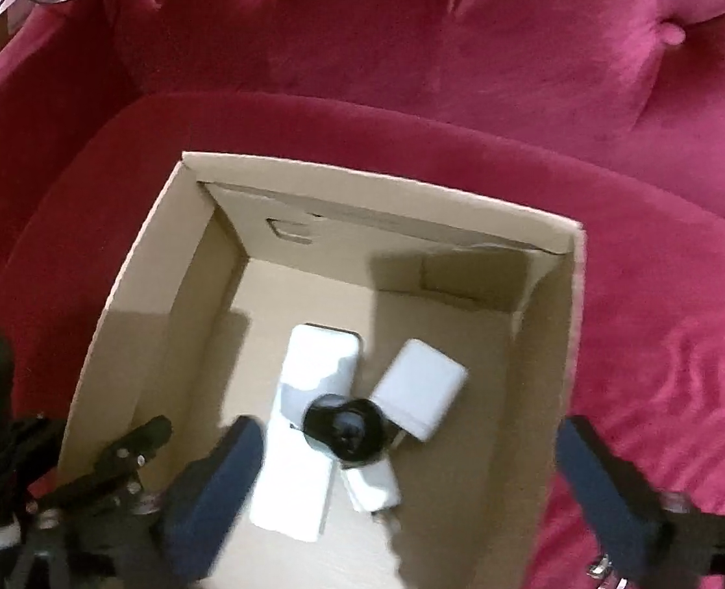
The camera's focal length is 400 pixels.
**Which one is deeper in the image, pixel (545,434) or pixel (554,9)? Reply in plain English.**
Pixel (554,9) is the farther one.

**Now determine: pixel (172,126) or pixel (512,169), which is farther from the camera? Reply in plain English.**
Looks like pixel (172,126).

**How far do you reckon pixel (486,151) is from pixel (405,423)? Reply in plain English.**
I'd say 0.250 m.

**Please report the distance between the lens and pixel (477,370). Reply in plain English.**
0.249 m from the camera.

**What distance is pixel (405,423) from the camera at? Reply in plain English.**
I'd estimate 0.215 m.

